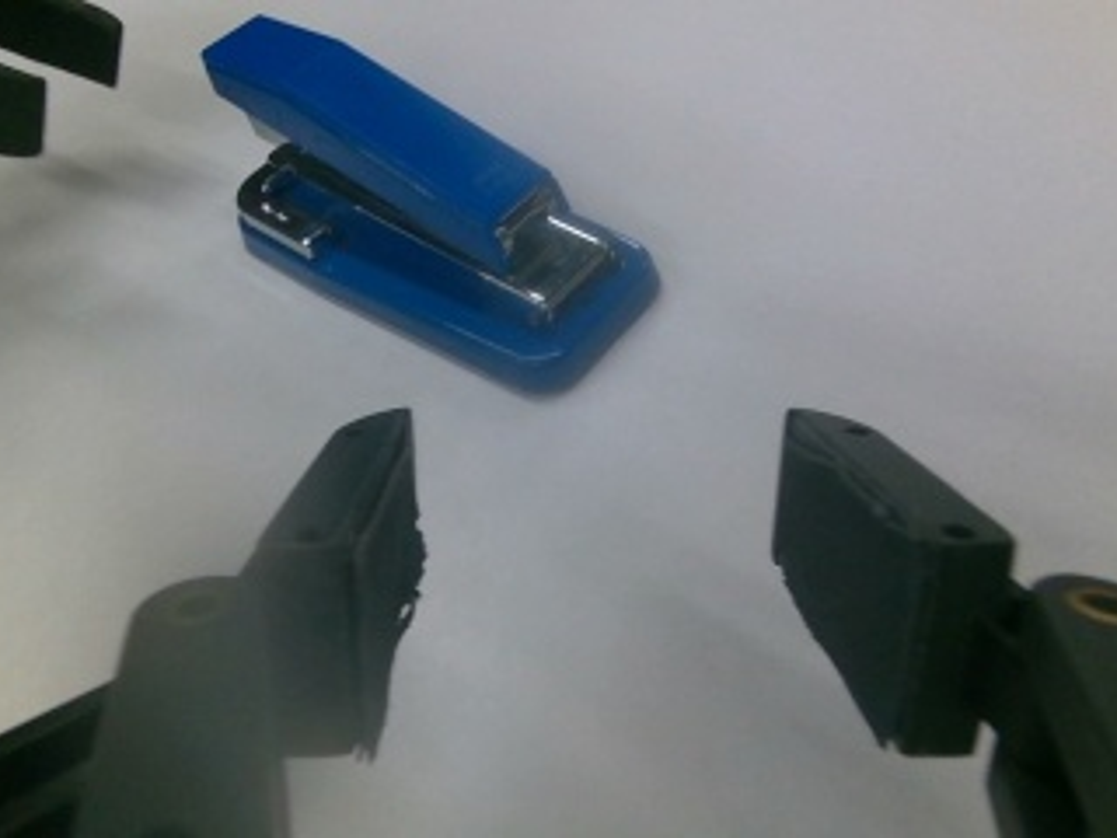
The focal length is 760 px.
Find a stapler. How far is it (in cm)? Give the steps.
Position in the image: (399, 211)
Edges: (349, 303), (463, 119)
Span in pixels = sqrt((463 - 349)**2 + (303 - 119)**2) = 216 px
Real span ~ 5.7 cm
Depth = focal length * real span / span in pixels = 760 * 5.7 / 216 = 20.1 cm
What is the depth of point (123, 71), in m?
0.347
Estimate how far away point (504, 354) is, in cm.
17.6
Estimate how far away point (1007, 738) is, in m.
0.067
